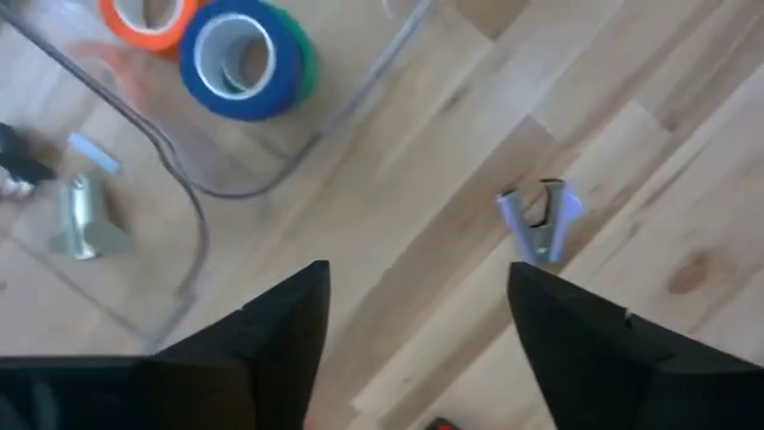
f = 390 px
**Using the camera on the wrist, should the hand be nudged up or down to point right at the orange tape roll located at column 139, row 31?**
up

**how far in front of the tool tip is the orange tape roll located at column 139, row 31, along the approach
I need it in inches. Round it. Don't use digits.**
six inches

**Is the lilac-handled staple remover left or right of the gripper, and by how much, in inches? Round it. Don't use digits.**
right by three inches

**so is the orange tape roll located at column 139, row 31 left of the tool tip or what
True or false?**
true

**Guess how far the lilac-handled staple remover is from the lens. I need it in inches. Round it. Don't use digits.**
ten inches

